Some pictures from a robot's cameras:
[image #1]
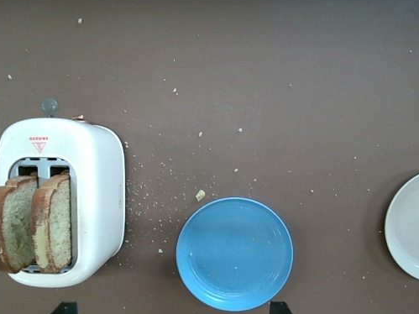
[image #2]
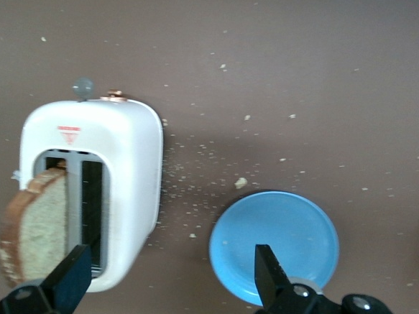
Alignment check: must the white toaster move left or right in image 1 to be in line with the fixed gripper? Right
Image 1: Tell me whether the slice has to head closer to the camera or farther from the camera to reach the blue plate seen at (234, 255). Farther
